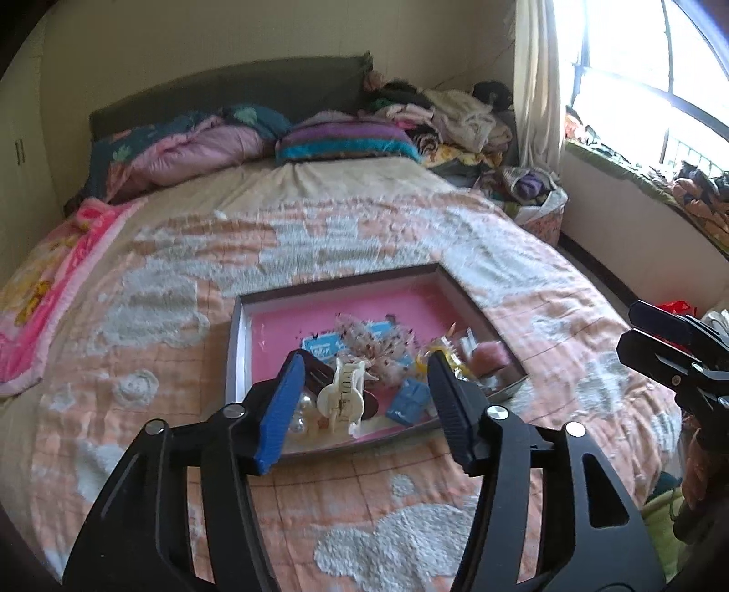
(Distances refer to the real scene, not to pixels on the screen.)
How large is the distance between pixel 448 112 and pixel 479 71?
758 millimetres

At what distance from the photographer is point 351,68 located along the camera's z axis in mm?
1526

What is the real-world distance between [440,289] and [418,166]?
30.82 inches

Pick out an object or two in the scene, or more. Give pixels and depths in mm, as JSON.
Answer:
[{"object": "pink floor", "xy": [319, 314], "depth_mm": 374}, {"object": "small blue box", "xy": [408, 403], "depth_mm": 241}, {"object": "dotted tulle bow", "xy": [378, 351], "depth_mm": 296}]

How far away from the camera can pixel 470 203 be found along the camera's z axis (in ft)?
2.324

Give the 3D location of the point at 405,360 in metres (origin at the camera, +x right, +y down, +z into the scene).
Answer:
(0.043, 0.075, 0.288)

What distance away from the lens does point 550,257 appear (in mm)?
506

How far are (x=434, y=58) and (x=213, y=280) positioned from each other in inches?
93.23

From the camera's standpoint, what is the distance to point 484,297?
410 mm

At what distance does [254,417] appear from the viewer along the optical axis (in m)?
0.075

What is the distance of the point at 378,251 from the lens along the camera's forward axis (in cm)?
50.7

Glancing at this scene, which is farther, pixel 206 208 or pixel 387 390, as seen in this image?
pixel 206 208

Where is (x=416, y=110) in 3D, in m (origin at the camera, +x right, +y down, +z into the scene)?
(0.311, -1.065, 1.397)

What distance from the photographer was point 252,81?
139.5 centimetres

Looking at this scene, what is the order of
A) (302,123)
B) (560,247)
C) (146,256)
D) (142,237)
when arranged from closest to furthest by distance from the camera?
(146,256), (142,237), (302,123), (560,247)

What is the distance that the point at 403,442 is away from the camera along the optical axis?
0.240m

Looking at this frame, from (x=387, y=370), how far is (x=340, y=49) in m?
2.248

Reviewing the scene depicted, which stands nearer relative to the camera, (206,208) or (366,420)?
(366,420)
